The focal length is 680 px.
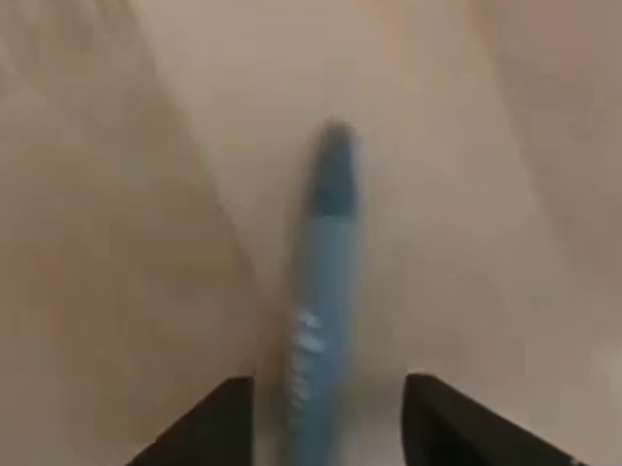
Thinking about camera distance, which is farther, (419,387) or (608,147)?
(608,147)

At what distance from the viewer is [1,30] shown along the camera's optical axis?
100 mm

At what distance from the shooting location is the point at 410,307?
0.116m

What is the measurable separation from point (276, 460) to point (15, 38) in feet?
0.259

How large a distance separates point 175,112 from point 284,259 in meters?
0.029

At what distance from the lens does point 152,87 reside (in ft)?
0.344

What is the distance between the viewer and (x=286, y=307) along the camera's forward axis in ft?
0.367

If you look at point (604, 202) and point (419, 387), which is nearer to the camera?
point (419, 387)

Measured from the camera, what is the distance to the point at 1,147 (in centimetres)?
10.1

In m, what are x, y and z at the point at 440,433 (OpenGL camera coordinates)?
(0.016, -0.026, -0.087)

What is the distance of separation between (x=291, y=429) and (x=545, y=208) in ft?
0.188

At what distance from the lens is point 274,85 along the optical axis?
10.9cm

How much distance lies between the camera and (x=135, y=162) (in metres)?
0.105

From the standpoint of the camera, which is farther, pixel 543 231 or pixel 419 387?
pixel 543 231

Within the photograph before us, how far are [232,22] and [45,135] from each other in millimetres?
33

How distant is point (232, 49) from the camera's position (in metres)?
0.107

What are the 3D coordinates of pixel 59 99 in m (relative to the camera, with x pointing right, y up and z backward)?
(-0.038, 0.020, -0.102)

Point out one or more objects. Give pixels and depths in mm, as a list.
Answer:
- slim blue plastic pen (314,328): 112 mm
